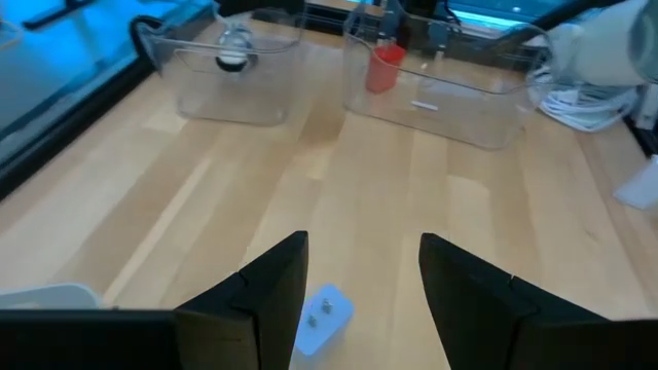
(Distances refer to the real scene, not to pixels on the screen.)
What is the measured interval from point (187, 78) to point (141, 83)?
13.3 cm

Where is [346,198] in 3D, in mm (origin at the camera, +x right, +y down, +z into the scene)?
(16, 11, 361)

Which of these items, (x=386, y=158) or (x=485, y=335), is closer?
(x=485, y=335)

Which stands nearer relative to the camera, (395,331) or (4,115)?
(395,331)

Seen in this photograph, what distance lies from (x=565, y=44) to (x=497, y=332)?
55.8 centimetres

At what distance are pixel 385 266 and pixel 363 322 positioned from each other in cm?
5.7

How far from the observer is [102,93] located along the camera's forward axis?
0.413 metres

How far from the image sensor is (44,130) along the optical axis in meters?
0.361

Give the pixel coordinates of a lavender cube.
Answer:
[324,312]

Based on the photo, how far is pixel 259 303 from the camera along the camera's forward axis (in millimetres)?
61

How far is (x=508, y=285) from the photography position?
0.070 metres

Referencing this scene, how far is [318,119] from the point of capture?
447mm

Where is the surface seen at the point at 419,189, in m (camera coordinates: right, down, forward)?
(0.101, 0.001, 0.381)

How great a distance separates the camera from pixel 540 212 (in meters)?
0.375

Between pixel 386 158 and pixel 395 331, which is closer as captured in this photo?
pixel 395 331

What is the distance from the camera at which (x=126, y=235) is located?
30.5 centimetres

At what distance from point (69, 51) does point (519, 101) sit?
8.410ft

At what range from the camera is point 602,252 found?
0.347 m
